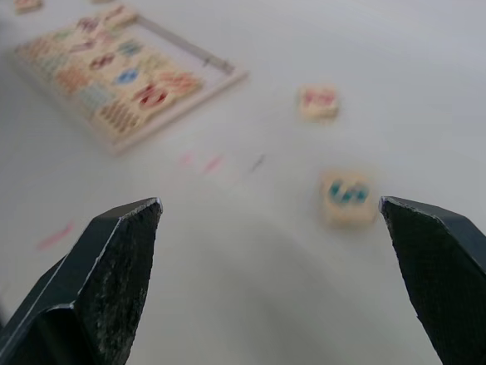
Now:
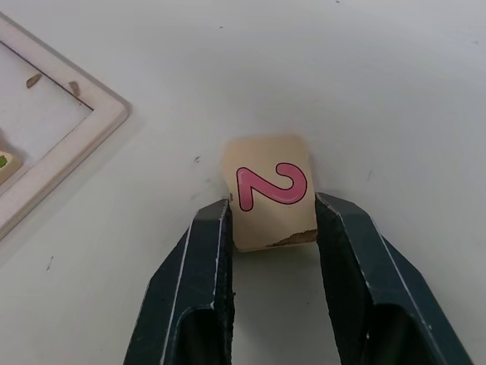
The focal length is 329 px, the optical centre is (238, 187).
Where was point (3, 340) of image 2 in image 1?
[185, 146]
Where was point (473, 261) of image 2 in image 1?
[385, 138]
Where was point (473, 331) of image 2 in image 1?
[380, 156]
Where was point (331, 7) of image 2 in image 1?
[332, 55]
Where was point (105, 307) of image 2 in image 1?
[226, 140]
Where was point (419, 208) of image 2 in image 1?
[363, 121]
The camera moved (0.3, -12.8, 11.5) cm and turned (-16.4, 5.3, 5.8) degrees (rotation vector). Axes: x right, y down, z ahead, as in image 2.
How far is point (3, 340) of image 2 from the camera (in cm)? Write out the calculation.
In image 1: (185, 146)
Lens distortion: small
Without the rotation = (185, 146) rotated by (16.4, -5.3, -5.8) degrees = (138, 50)
Parallax in y = 50 - 340 = -290 px
Pixels from centre = 50 - 187 = -137 px
Depth = (focal length × move down - pixels from centre × move ahead) / parallax = (329 × (-12.8) - (-137) × 11.5) / (-290) = (-4211.2 - (-1575.5)) / (-290) = -2635.7 / (-290) = 9.1 cm
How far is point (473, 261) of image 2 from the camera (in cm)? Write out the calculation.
In image 1: (385, 138)
Lens distortion: small
Without the rotation = (385, 138) rotated by (16.4, -5.3, -5.8) degrees = (351, 24)
Parallax in y = 24 - 261 = -237 px
Pixels from centre = 24 - 187 = -163 px
Depth = (focal length × move down - pixels from centre × move ahead) / parallax = (329 × (-12.8) - (-163) × 11.5) / (-237) = (-4211.2 - (-1874.5)) / (-237) = -2336.7 / (-237) = 9.9 cm
